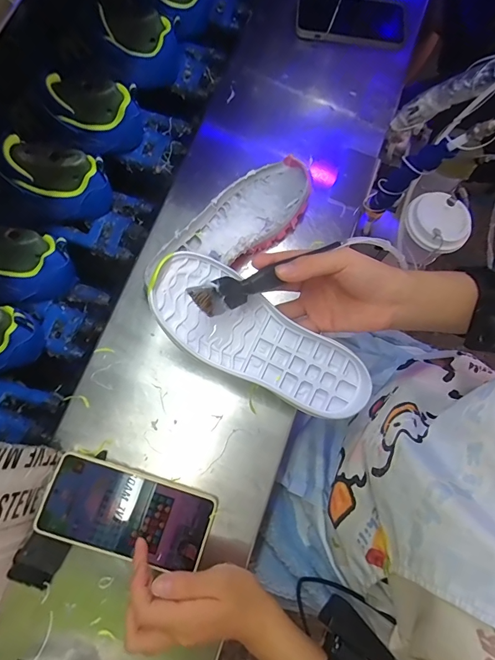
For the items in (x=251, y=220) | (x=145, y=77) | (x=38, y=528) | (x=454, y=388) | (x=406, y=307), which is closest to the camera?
(x=406, y=307)

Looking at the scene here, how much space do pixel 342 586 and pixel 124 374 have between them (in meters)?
0.347

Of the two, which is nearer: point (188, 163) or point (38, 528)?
point (38, 528)

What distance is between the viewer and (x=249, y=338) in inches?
14.16

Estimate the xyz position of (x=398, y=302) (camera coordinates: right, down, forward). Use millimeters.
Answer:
(132, -24, 339)

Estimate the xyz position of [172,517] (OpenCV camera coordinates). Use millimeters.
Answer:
(-77, 192, 400)

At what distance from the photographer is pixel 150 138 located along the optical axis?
1.826 feet

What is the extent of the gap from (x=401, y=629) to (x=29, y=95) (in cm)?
70.2

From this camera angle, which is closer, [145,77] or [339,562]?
[339,562]

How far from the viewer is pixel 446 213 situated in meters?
0.530

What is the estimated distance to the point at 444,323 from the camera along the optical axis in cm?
35.5

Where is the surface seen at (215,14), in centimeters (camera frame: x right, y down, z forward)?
(-5.1, -50.2, 61.7)

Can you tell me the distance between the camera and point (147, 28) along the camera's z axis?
0.511 metres

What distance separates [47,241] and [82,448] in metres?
0.239

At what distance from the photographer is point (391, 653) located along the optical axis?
36.9 centimetres

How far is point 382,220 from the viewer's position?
57.0 cm

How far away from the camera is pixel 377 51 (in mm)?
558

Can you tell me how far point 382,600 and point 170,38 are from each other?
730mm

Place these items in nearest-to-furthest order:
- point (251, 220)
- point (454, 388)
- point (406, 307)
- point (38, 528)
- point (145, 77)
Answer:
1. point (406, 307)
2. point (38, 528)
3. point (454, 388)
4. point (251, 220)
5. point (145, 77)

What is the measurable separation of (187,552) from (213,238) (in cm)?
34.7

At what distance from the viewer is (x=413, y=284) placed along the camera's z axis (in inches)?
13.51

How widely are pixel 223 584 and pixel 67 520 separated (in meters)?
0.167

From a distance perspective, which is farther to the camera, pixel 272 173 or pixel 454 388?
pixel 272 173
